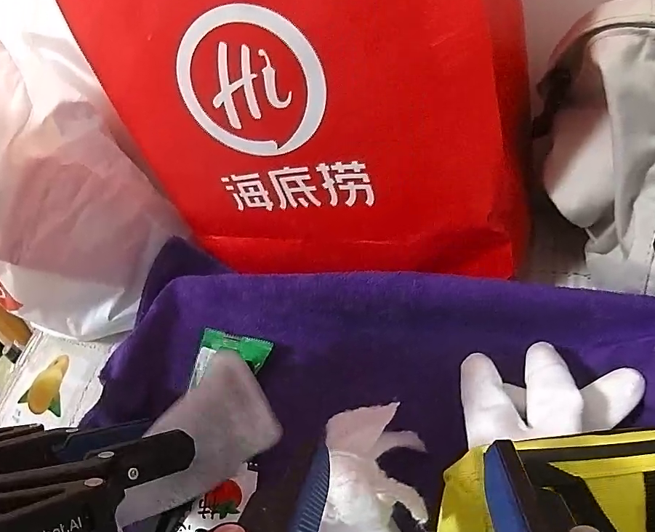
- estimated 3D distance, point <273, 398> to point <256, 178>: 5.0 inches
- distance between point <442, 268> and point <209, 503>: 7.1 inches
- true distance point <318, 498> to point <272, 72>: 7.0 inches
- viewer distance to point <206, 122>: 9.2 inches
